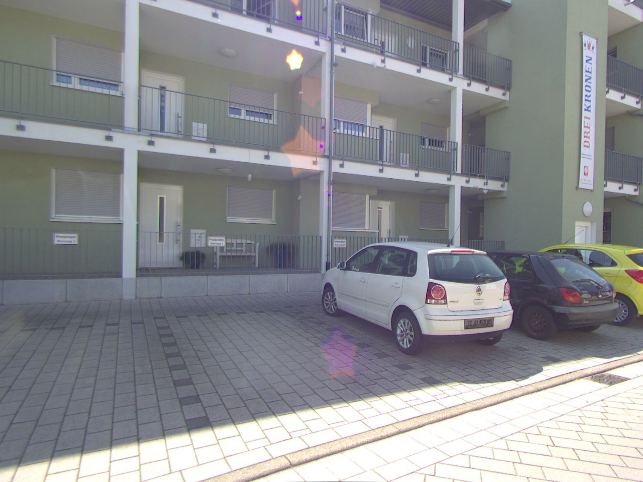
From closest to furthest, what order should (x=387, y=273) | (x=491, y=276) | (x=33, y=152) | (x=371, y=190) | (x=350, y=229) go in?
(x=491, y=276)
(x=387, y=273)
(x=33, y=152)
(x=350, y=229)
(x=371, y=190)

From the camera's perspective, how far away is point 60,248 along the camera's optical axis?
946 centimetres

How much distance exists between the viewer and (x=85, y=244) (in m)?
9.65

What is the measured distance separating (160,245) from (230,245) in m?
1.89

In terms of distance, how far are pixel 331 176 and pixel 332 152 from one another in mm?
2067

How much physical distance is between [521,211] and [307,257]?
738 centimetres

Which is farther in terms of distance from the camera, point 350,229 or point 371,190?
point 371,190

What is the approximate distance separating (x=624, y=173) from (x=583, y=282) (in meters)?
10.8

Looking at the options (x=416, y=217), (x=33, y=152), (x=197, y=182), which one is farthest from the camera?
(x=416, y=217)

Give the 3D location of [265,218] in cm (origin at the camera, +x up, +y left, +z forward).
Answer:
(67, 172, 1230)

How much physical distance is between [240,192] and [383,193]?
5188 mm

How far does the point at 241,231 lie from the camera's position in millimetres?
12078

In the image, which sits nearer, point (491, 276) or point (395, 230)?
point (491, 276)

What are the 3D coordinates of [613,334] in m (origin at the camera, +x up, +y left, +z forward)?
(-1.49, -4.84, 6.36)

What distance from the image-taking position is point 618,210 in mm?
14588

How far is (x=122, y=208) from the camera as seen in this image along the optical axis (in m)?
8.56

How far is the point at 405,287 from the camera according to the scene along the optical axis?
5.29 meters

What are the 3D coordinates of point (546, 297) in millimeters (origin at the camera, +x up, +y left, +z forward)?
(-853, -3569, 6134)

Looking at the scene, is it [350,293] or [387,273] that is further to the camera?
[350,293]

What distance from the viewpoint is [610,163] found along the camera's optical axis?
13.3m

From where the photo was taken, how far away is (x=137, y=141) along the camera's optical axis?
28.4ft

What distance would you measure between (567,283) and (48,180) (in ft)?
35.4

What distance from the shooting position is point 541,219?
12.4m
